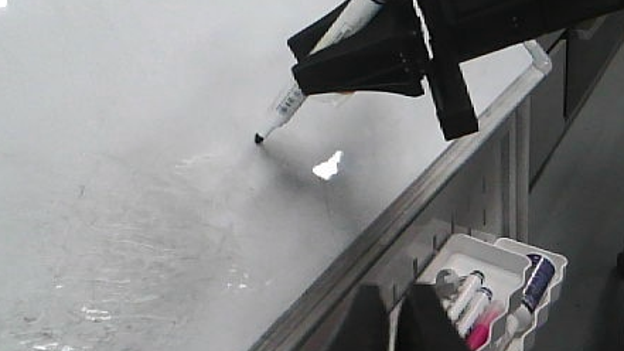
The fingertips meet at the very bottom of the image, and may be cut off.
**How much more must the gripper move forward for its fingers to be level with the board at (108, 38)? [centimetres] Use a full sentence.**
Moving straight along its axis, the tool tip reaches the level of the board at (108, 38) after 31 cm.

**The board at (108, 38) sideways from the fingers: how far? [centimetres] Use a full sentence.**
Laterally, the board at (108, 38) lies away from the gripper tips by 16 cm left.

